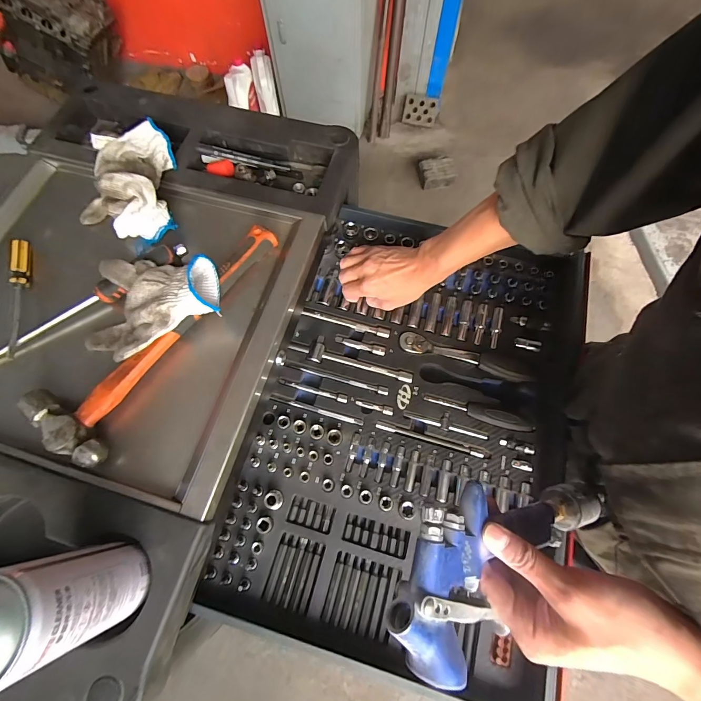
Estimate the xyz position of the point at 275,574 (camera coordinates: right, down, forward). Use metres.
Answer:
(-0.088, 0.264, 0.414)

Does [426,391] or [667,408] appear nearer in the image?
[667,408]

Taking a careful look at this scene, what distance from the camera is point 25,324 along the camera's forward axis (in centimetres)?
41.6

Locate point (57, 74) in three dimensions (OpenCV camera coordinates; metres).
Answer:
(-1.452, -1.366, 1.743)

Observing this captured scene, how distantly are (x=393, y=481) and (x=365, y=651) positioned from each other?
175 mm

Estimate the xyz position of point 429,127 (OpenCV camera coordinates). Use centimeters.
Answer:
(40.5, -114.1, 179.5)

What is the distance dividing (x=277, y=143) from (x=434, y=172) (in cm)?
136.1

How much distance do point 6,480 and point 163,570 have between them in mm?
181

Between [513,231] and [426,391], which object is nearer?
[513,231]

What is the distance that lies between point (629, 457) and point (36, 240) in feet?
2.22

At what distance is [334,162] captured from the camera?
0.50 metres

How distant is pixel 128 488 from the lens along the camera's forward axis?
0.34 metres

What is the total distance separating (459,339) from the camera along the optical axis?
1.680 feet

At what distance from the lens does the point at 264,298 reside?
16.83 inches

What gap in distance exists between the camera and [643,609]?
0.21 metres

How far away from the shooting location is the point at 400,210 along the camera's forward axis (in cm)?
172.4

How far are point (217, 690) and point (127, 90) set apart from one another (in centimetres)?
172.7

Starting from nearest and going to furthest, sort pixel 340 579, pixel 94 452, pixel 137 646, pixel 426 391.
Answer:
1. pixel 137 646
2. pixel 94 452
3. pixel 340 579
4. pixel 426 391

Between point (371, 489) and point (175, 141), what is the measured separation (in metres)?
0.59

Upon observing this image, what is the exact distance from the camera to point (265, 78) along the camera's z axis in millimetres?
1627

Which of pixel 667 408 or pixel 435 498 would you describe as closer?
pixel 667 408

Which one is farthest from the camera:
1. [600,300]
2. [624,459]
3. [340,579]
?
[600,300]

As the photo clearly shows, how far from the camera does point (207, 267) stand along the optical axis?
1.338 ft
